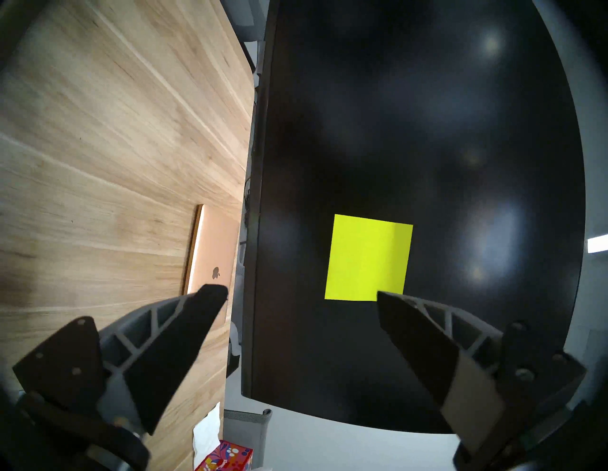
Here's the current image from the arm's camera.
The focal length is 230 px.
The neon yellow-green sticky note at (368, 258) less wide than 4 cm? Nope
Which one is less deep in the scene, the gold laptop at (213, 260) or the wide curved black monitor at (426, 130)? The wide curved black monitor
Tell me the distance from the viewpoint to the neon yellow-green sticky note at (368, 258). Answer in cm. 21.2 cm
